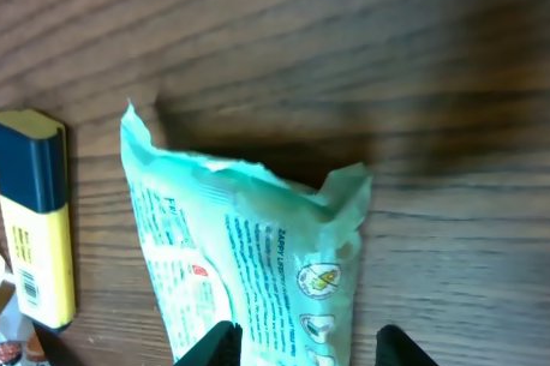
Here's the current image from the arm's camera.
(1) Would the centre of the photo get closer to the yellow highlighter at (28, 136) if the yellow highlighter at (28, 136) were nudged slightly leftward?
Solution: no
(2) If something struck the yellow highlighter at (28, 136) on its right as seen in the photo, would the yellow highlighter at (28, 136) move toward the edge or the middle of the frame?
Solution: the edge
